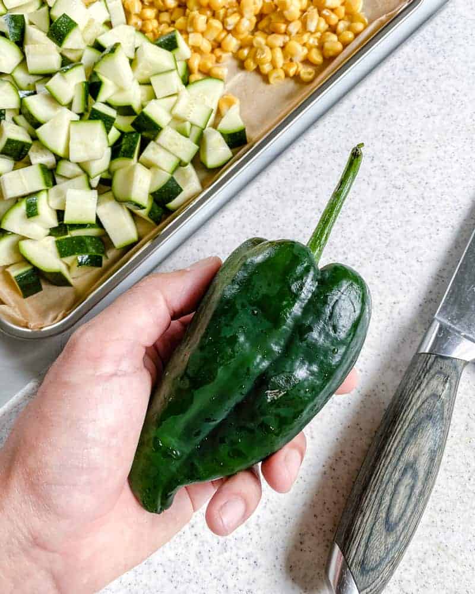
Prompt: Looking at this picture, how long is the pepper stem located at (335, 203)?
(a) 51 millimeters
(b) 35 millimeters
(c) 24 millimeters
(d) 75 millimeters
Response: a

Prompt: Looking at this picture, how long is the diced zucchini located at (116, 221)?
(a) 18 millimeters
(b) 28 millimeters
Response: b

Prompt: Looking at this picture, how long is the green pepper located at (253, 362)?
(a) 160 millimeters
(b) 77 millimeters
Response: a

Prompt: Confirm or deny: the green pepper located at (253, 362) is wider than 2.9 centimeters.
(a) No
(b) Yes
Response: b

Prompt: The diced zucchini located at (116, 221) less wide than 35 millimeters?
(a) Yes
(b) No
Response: a

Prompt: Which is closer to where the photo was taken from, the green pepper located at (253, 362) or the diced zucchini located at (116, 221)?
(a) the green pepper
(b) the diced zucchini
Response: a

